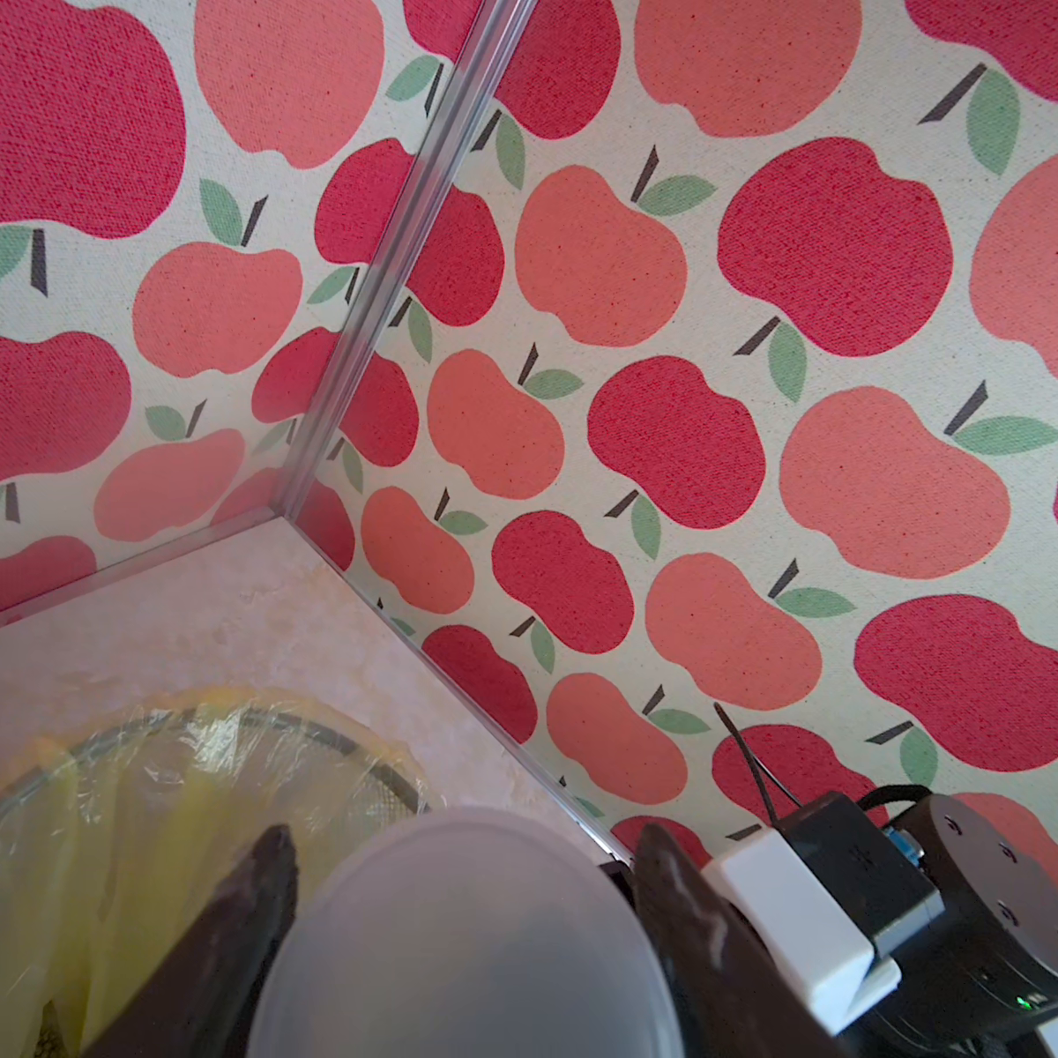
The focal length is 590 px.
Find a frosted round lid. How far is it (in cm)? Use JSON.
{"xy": [467, 942], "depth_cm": 7.4}
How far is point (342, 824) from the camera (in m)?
0.285
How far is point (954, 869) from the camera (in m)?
0.173
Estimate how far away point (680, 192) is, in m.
0.557
